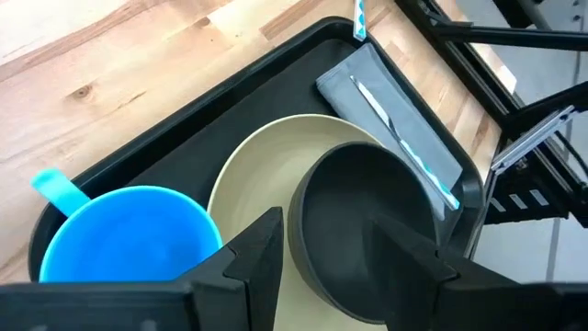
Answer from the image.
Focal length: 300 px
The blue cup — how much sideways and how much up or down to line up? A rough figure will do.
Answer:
5 inches left and 3 inches down.
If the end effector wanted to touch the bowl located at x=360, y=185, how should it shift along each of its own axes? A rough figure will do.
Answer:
You'd move 2 inches right, 3 inches down and 8 inches forward.
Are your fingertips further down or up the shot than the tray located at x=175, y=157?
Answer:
The fingertips are further down in the shot.
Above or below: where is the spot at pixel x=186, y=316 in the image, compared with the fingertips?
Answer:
The spot at pixel x=186, y=316 appears below the fingertips in the image.
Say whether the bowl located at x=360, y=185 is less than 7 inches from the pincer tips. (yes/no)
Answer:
no
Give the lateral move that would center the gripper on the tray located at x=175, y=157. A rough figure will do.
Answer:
Best guess: 5 inches left.
